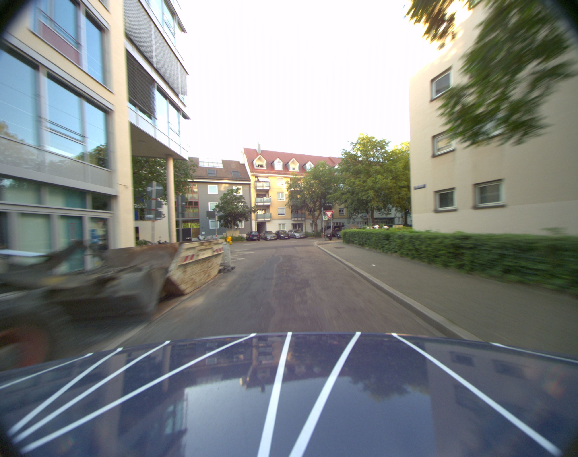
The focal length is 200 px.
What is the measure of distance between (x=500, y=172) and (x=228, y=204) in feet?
86.9

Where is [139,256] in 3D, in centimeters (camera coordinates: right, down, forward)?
(-432, 74, 583)

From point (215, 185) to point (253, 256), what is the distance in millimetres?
25601

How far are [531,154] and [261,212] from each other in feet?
106

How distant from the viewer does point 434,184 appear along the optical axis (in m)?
10.1

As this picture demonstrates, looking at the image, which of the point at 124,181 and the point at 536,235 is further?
the point at 124,181

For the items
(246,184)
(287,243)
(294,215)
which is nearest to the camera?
(287,243)

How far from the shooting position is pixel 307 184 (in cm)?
3051

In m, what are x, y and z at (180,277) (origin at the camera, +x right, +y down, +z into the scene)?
(-2.61, 1.12, 4.83)

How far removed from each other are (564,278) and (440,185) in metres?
7.48

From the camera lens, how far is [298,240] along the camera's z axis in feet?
90.6

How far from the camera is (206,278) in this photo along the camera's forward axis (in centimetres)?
621

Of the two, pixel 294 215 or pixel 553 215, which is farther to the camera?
pixel 294 215

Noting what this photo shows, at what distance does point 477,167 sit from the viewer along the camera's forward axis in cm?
852

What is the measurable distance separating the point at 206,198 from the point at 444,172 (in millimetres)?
31930

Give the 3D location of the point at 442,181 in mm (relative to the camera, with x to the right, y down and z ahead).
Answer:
(7324, -2353, 9789)

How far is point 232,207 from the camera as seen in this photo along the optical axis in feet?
89.5

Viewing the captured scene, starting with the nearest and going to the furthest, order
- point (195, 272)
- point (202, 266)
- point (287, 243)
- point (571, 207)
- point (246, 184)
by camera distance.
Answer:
1. point (195, 272)
2. point (202, 266)
3. point (571, 207)
4. point (287, 243)
5. point (246, 184)

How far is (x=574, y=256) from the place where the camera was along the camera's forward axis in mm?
3414

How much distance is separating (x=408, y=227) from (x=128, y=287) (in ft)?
78.7

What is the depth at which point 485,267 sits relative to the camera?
5.21 metres

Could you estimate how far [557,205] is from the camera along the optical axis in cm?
659

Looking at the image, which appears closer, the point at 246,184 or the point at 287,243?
the point at 287,243
